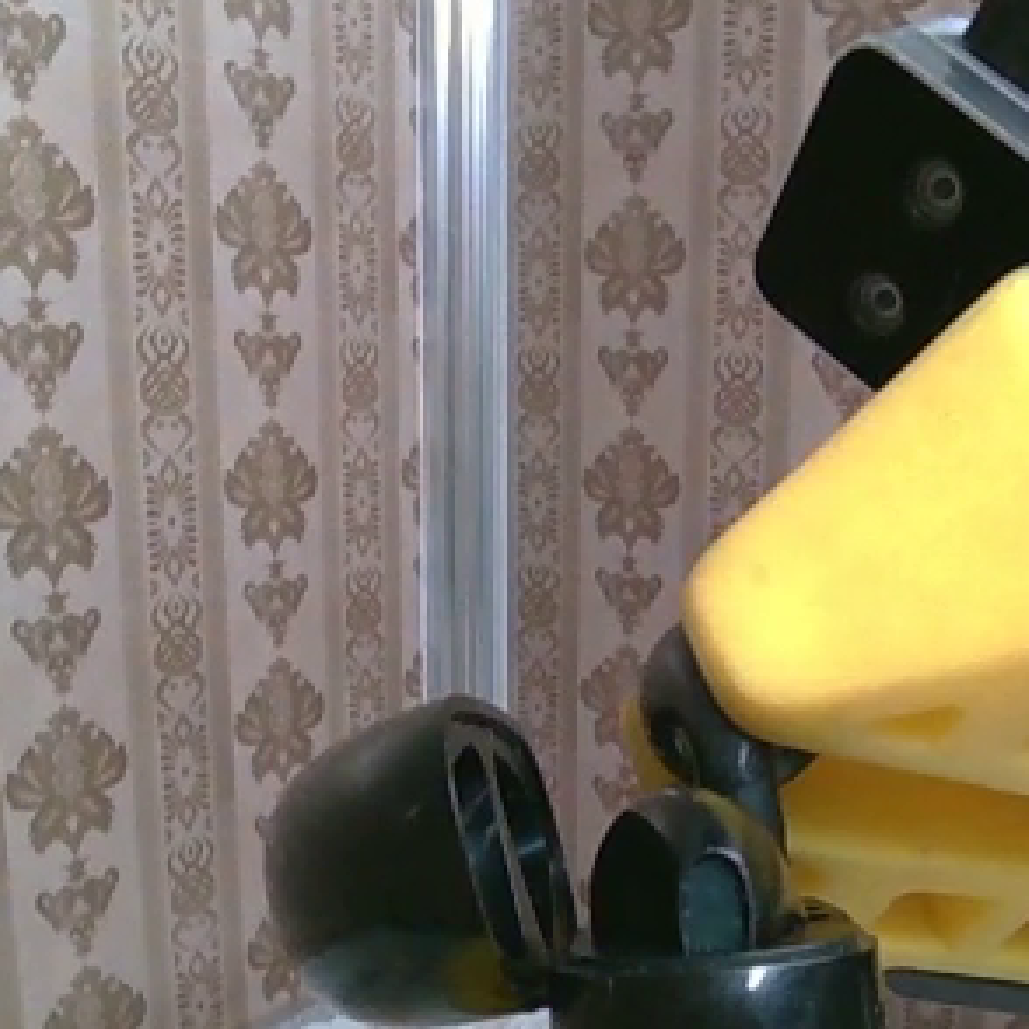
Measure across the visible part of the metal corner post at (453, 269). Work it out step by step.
Physical size: about 5.4 cm
Edges: (420, 269), (507, 269)
Apparent size = 507 - 420 = 87 px
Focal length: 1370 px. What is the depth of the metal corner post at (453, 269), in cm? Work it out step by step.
Depth = focal length * physical size / apparent size = 1370 * 5.4 / 87 = 85.0 cm
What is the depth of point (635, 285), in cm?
81.4
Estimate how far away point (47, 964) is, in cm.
66.9
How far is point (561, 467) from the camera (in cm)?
86.2
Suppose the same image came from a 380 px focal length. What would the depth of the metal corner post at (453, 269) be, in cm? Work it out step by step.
Depth = focal length * physical size / apparent size = 380 * 5.4 / 87 = 23.6 cm
